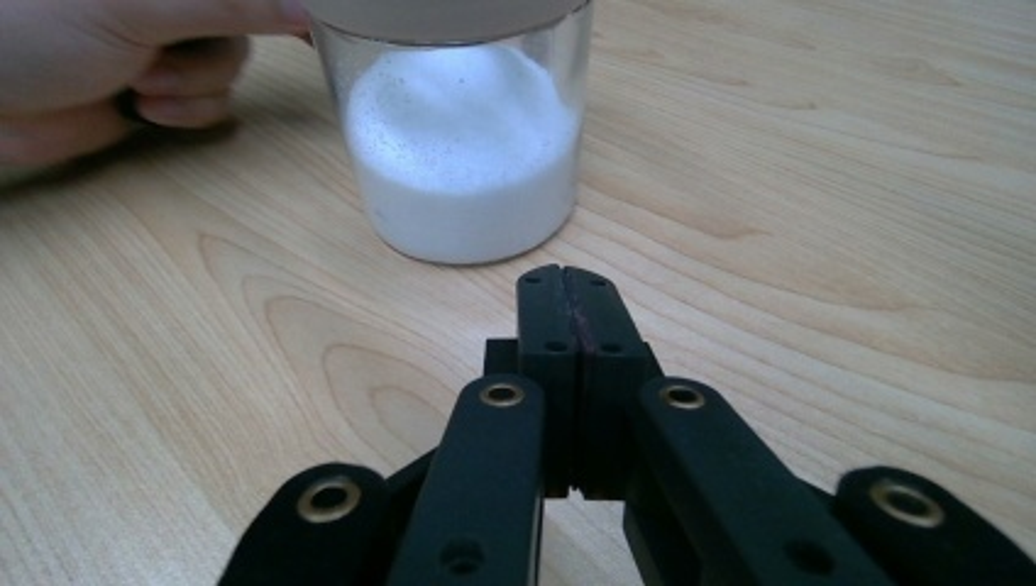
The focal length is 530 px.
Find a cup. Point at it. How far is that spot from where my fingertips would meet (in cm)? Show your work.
Where the fingertips would meet: at (559, 323), depth: about 11.2 cm
Cup: at (455, 74), depth: about 12.7 cm
Ahead = object depth - fingertip depth = 12.7 - 11.2 = 1.5 cm
Right of the fingertips: about -2.4 cm
Down from the fingertips: about -5.9 cm
Straight-line distance = sqrt(ahead^2 + right^2 + down^2) = sqrt(1.5^2 + (-2.4)^2 + (-5.9)^2) = 6.5 cm
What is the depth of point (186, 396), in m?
0.146
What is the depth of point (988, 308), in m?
0.162
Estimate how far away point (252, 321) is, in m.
0.163
